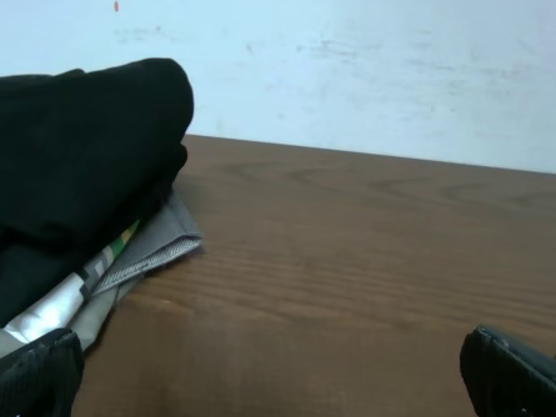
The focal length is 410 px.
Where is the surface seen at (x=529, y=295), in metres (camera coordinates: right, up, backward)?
(0.238, -0.083, -0.385)

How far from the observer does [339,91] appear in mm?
571

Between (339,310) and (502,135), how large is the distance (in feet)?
1.429

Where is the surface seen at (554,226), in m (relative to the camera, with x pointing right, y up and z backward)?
(0.343, -0.023, -0.503)

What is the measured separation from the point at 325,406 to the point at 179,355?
106 mm

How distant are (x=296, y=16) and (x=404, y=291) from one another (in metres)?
0.367

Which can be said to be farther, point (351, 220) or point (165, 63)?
point (351, 220)

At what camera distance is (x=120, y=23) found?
1.741ft

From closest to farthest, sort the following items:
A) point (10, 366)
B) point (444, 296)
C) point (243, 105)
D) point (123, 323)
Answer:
1. point (10, 366)
2. point (123, 323)
3. point (444, 296)
4. point (243, 105)

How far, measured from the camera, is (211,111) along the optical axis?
58.9 cm

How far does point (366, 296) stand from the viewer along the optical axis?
35.9 centimetres

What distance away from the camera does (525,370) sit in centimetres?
7.4

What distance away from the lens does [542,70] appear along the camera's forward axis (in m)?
0.552

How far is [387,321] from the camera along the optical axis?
33.6cm

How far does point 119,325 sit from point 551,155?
25.57 inches

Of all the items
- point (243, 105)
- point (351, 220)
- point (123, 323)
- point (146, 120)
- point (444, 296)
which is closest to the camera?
point (146, 120)

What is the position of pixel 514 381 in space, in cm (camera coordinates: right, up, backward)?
(4.5, -3.3, -7.8)

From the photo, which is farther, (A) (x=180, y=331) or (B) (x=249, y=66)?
(B) (x=249, y=66)

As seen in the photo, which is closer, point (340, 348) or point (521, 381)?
point (521, 381)

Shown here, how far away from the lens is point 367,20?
0.520 m

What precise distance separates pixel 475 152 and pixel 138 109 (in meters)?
0.530

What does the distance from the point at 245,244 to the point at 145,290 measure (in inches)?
4.25

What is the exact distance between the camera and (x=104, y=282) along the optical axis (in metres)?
0.298
